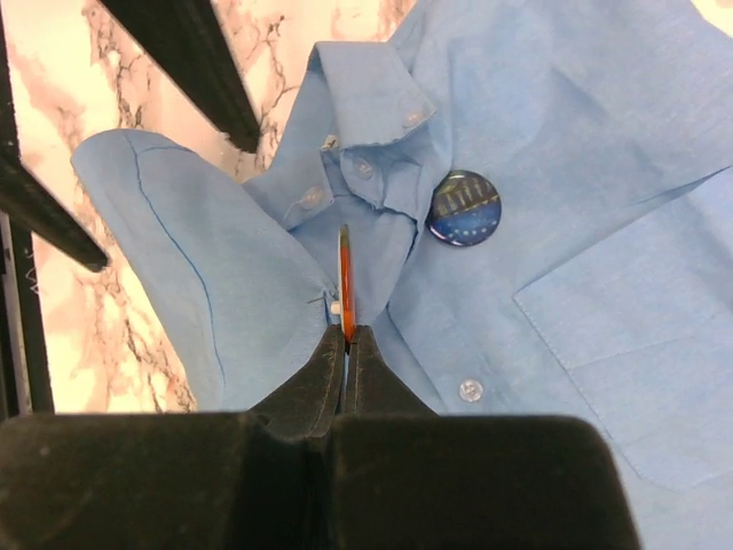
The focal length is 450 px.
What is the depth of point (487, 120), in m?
0.25
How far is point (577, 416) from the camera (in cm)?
22.0
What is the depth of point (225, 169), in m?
0.30
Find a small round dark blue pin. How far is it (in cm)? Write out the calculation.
Location: (464, 209)
Edges: (432, 201), (500, 218)
Apparent size = √((500 − 432)² + (218 − 201)²) = 70 px
Actual size ≈ 3.8 cm
Depth = focal length × actual size / apparent size = 450 × 3.8 / 70 = 24.4 cm
